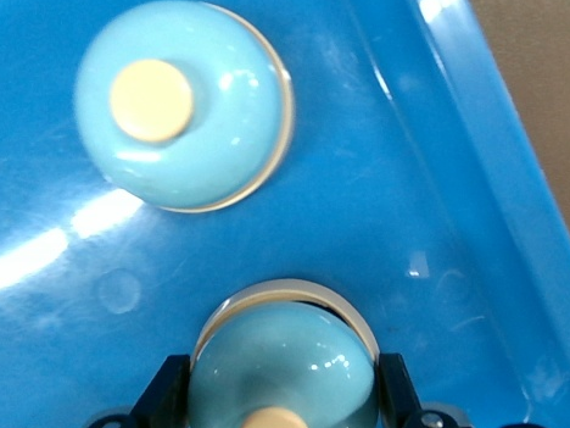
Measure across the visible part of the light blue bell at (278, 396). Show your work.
True size: about 5.2 cm
Edge pixels: (189, 396), (376, 396)
Size in pixels = 376 - 189 = 187 px
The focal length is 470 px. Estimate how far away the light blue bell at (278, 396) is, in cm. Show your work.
Depth = focal length * true size / size in pixels = 470 * 5.2 / 187 = 13.1 cm
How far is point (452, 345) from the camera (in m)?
0.16
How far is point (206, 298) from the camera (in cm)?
16.3
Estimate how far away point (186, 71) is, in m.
0.12
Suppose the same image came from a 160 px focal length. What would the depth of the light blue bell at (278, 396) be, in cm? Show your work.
Depth = focal length * true size / size in pixels = 160 * 5.2 / 187 = 4.4 cm
